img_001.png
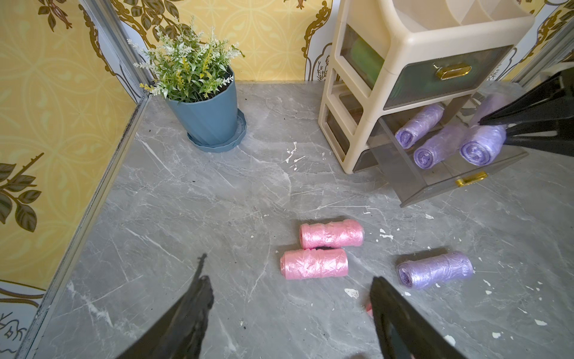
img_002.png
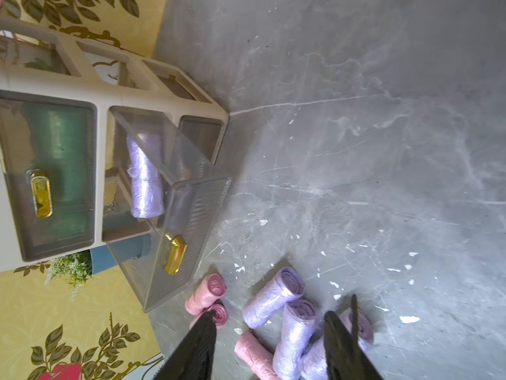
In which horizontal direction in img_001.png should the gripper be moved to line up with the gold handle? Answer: Right.
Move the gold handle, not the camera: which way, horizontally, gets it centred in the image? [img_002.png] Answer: Right.
